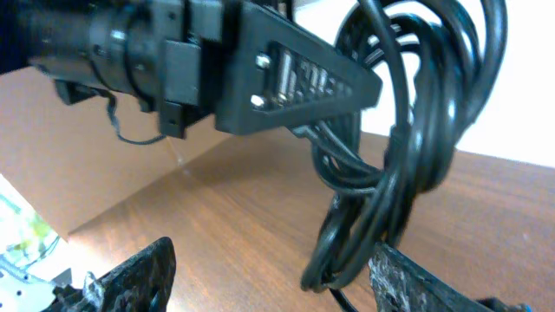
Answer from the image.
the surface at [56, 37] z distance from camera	5.9in
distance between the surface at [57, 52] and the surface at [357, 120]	6.7in
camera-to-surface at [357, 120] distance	6.2in
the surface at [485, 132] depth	22.7in
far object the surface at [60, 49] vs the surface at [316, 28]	the surface at [316, 28]
